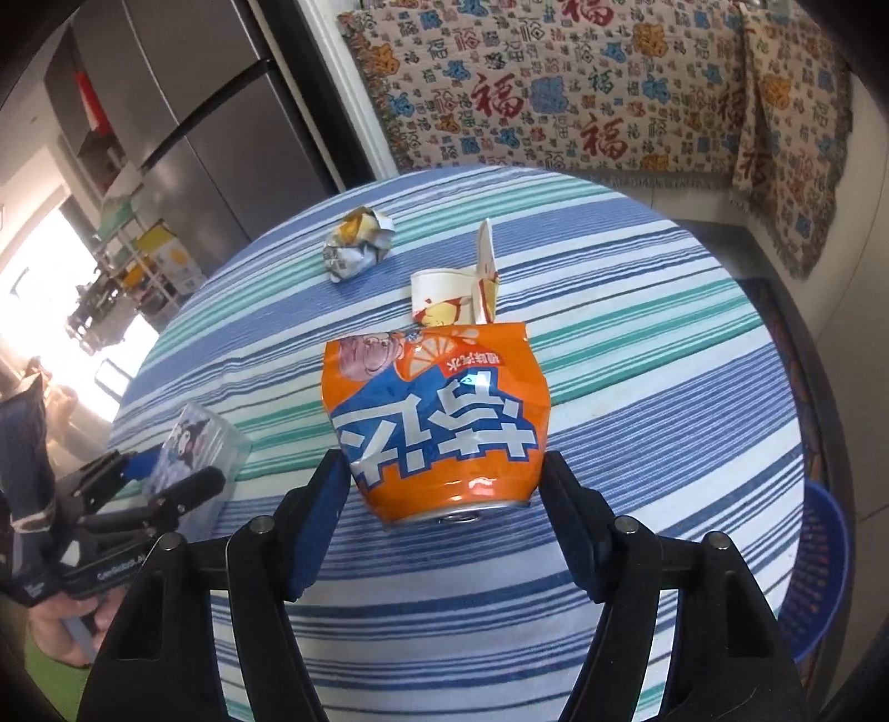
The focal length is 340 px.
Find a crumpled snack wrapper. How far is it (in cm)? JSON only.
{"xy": [358, 250], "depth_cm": 26.2}
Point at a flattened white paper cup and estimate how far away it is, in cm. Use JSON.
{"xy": [455, 294], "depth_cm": 22.9}
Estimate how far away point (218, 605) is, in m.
0.136
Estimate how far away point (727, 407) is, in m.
0.137
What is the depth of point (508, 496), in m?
0.091
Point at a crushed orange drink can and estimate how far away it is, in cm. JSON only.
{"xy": [439, 422], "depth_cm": 10.2}
